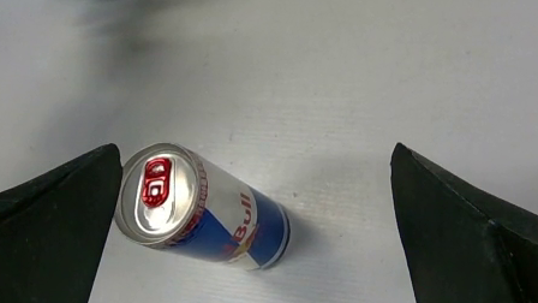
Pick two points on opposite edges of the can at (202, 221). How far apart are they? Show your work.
True span ≈ 4.8 cm
Endpoints: (194, 256), (215, 166)
Span in pixels = √((215 − 194)² + (256 − 166)²) = 92 px
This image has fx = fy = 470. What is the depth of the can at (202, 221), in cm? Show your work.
Depth = focal length × true span ÷ span in pixels = 470 × 4.8 ÷ 92 = 24.5 cm
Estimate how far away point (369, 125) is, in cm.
34.6
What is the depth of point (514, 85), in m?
0.319
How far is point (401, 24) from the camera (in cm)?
36.9
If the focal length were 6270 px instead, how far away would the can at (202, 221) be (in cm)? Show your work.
Depth = focal length × true span ÷ span in pixels = 6270 × 4.8 ÷ 92 = 327.1 cm
